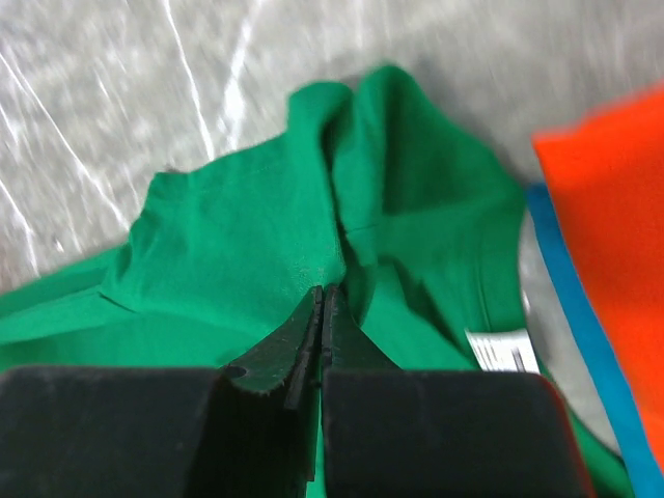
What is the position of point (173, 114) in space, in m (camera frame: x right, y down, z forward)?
(-0.102, -0.081, 0.248)

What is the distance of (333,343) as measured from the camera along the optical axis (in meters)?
0.09

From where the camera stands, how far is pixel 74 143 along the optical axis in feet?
0.97

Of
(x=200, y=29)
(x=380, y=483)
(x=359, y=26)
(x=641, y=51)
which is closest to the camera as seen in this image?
(x=380, y=483)

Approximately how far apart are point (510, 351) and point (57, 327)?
1.215 ft

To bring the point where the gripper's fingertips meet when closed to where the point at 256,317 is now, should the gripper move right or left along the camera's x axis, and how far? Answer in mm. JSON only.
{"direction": "left", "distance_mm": 46}

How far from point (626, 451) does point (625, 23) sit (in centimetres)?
18.1

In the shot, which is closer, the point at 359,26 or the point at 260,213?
the point at 359,26

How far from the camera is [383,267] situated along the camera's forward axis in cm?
20.8

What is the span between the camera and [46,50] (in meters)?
0.28

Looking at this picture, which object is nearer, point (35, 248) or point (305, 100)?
point (305, 100)

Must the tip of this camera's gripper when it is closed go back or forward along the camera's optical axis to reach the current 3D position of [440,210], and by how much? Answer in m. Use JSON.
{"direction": "forward", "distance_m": 0.040}

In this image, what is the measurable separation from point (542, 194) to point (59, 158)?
0.33m

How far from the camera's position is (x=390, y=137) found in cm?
18.5

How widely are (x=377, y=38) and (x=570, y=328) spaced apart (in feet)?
0.53

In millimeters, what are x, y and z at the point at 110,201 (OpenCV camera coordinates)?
(-170, -33, 299)

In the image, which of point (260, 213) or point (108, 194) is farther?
point (108, 194)

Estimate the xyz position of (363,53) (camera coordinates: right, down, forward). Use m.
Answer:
(0.011, -0.090, 0.190)

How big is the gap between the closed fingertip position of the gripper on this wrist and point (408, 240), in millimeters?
67

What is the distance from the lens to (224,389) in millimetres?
37

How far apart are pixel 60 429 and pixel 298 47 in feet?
0.67

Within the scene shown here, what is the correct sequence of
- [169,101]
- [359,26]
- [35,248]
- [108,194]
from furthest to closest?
[35,248] > [108,194] > [169,101] > [359,26]

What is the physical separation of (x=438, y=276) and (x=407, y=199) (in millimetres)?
42

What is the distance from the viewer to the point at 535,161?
17.4 centimetres

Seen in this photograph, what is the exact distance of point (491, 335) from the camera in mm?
199

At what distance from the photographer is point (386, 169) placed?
19.0 centimetres

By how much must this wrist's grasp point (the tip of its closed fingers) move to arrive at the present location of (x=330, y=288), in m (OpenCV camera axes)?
(0.002, -0.004, -0.004)
